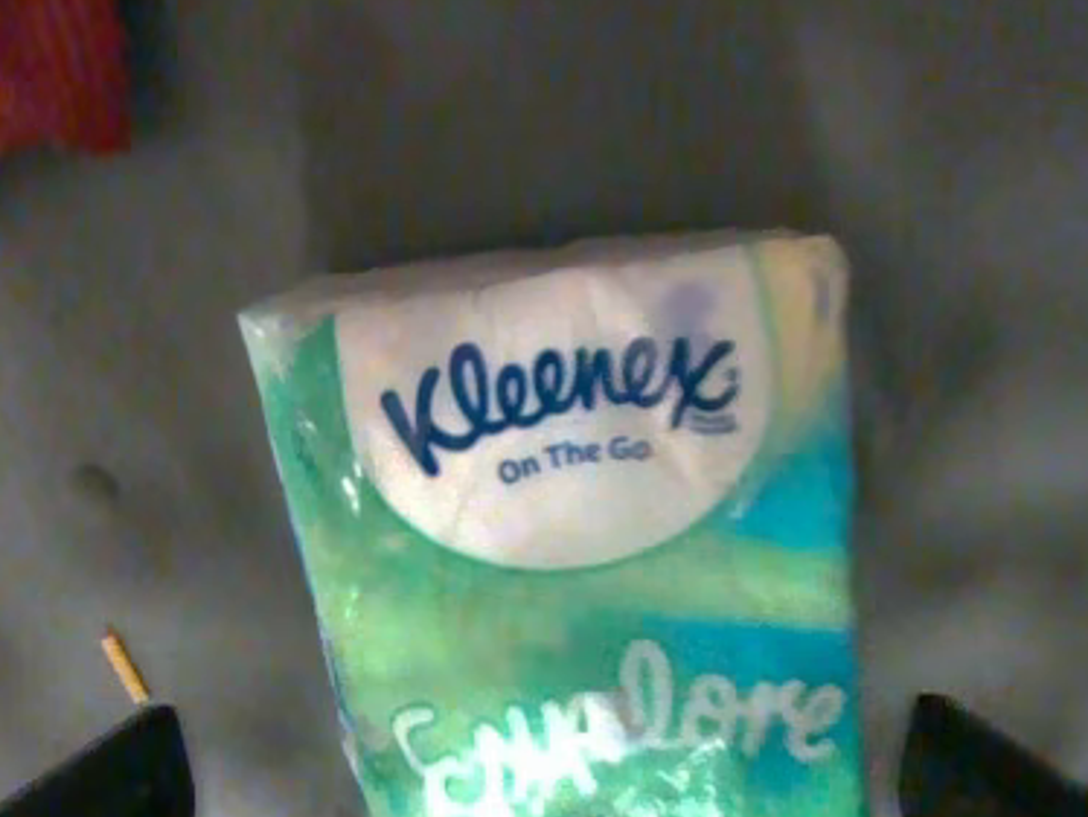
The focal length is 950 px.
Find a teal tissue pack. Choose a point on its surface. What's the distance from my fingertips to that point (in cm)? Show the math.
Where the fingertips would meet: pixel (544, 754), depth ≈ 9.5 cm
Teal tissue pack: pixel (560, 420), depth ≈ 7.6 cm
Forward = object depth - fingertip depth = 7.6 - 9.5 = -1.9 cm
Right of the fingertips ≈ 0.1 cm
Down from the fingertips ≈ -3.4 cm
Straight-line distance = √(forward² + right² + down²) = √((-1.9)² + 0.1² + (-3.4)²) = 3.9 cm
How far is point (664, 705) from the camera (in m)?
0.082
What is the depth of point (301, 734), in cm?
11.8
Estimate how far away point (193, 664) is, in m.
0.115
